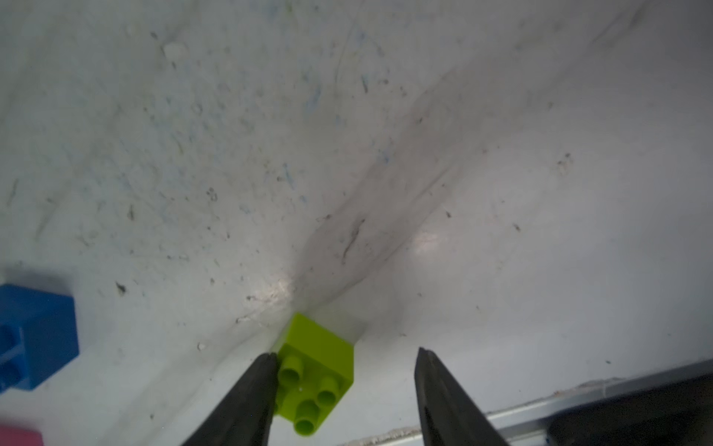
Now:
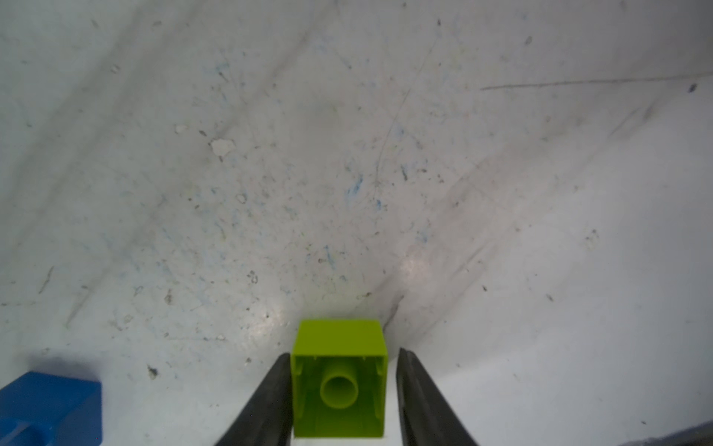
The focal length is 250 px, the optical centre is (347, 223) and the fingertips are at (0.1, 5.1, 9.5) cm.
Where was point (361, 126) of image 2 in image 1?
[319, 29]
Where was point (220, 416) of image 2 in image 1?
[187, 335]
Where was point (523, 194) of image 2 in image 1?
[492, 111]
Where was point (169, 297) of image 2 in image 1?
[132, 213]
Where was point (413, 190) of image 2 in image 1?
[374, 103]
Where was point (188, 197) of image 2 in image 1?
[143, 107]
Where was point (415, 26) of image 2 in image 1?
out of view
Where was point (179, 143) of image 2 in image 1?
[131, 46]
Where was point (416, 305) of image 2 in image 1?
[377, 230]
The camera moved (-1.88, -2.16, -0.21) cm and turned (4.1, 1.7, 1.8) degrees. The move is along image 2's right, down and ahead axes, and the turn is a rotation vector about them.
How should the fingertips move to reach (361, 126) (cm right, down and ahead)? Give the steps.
Same point in image 1: (319, 29)
Lens distortion: small
With the camera's turn undone = (319, 29) rotated by (-4.1, -1.7, -1.8) degrees = (308, 57)
Disparity in y = 57 - 126 = -69 px
Pixels from centre = 57 - 223 = -166 px
Depth = (focal length * move down - pixels from centre * move ahead) / disparity = (250 * (-2.16) - (-166) * (-0.21)) / (-69) = (-540 - 34.86) / (-69) = -574.86 / (-69) = 8.3 cm
Right of the camera: about 0.5 cm
Down from the camera: about -3.0 cm
Offset = (right, down, depth) - fingertips = (0.5, -3.0, 8.3) - (0.1, 5.1, 9.5) = (0.4, -8.1, -1.2) cm
Between the fingers? no
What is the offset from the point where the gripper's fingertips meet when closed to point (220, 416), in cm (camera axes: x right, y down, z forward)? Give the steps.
Same point in image 1: (187, 335)
Lens distortion: small, but non-square pixels can throw off triangulation
Depth by eye: about 11.1 cm
Right of the camera: about -5.6 cm
Down from the camera: about 8.0 cm
Offset = (right, down, depth) - fingertips = (-5.6, 8.0, 11.1) - (0.1, 5.1, 9.5) = (-5.7, 2.9, 1.6) cm
Between the fingers? no
